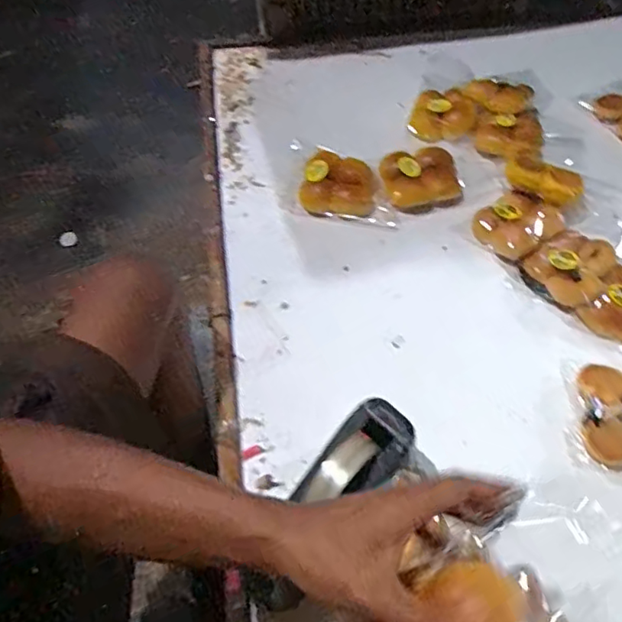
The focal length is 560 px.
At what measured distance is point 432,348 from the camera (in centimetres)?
72.5

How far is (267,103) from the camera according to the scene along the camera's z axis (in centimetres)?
97.3

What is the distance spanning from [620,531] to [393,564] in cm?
37.8

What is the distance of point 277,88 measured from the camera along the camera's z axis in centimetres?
98.2

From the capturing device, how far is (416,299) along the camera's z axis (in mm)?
761

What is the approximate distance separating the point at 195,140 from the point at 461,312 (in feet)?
1.623

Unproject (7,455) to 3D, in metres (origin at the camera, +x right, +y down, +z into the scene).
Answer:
(-0.201, 0.093, 0.415)

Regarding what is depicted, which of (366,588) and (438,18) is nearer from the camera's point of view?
(366,588)

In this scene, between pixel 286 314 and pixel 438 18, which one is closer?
pixel 286 314

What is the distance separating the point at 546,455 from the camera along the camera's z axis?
0.633 m

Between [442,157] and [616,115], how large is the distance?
1.154 ft

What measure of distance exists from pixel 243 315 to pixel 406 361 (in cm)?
22.7

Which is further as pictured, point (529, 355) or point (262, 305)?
point (262, 305)

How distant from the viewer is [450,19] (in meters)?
1.152

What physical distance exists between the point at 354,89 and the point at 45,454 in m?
0.796

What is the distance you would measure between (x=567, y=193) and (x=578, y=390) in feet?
0.940

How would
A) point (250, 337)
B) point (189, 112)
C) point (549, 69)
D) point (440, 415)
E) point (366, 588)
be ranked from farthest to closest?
point (549, 69) → point (189, 112) → point (250, 337) → point (440, 415) → point (366, 588)

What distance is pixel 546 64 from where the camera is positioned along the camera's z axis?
3.339 ft

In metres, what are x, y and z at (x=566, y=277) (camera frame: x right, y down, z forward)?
(0.346, -0.045, 0.733)

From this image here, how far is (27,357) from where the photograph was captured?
0.572 metres

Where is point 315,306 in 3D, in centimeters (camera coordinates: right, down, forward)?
(0.8, -0.9, 77.6)

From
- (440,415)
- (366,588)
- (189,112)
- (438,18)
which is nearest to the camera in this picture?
(366,588)

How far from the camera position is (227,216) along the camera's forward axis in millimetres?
859
